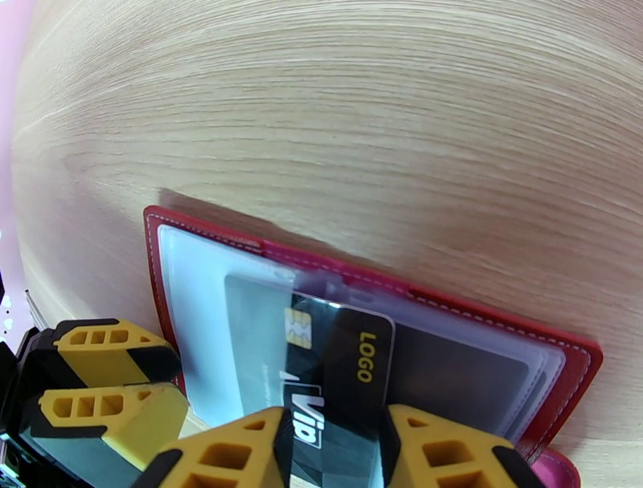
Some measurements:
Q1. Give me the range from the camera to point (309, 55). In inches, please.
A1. Roughly 3 in

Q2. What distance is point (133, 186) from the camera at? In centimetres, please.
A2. Roughly 13 cm

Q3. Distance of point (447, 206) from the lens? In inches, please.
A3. Roughly 3 in

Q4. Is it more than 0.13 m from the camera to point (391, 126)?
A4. Nope

